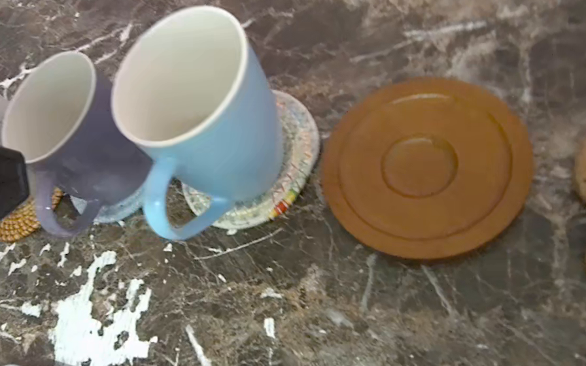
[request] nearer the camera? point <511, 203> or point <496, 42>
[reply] Point <511, 203>
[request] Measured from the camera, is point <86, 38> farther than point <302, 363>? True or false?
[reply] True
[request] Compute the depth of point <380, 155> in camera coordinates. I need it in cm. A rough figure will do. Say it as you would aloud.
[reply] Twenty-nine centimetres
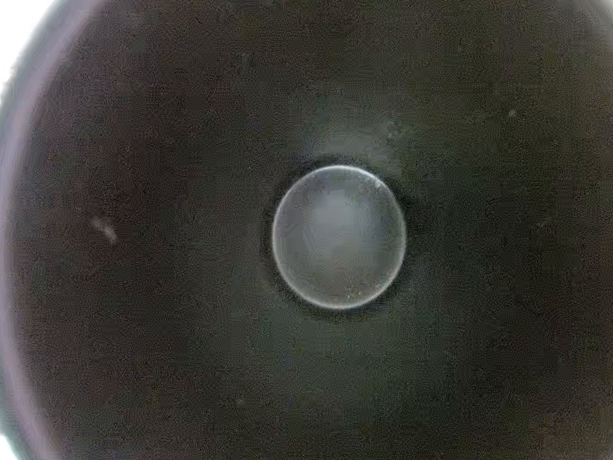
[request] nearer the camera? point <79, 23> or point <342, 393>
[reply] Point <79, 23>
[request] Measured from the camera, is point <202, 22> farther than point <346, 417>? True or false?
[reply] False
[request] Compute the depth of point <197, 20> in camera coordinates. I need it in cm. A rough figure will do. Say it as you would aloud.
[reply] Five centimetres
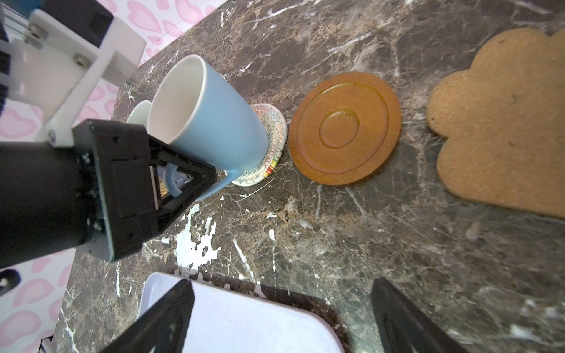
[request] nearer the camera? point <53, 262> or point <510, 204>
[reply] Point <510, 204>
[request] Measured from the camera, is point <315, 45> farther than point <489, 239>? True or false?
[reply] True
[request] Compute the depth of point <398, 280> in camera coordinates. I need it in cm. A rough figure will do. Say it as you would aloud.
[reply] Fifteen centimetres
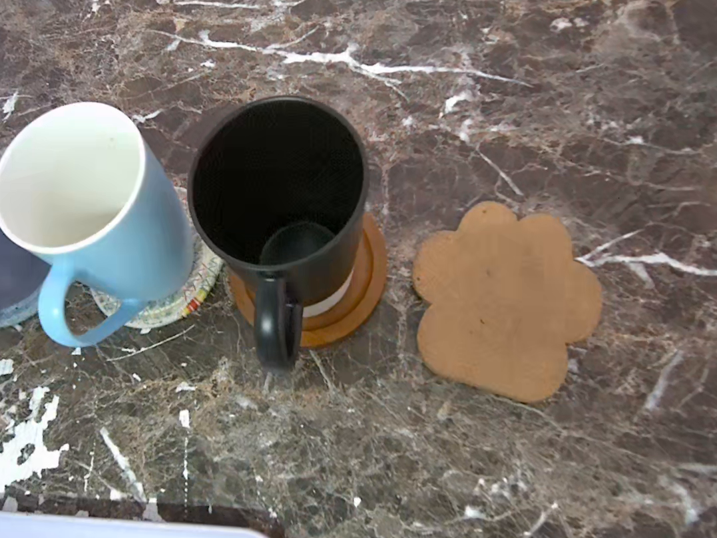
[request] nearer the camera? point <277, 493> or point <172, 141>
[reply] Point <277, 493>
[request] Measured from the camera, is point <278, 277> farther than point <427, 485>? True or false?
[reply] False
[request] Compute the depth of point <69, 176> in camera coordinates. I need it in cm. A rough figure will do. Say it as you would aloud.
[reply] Twenty-five centimetres
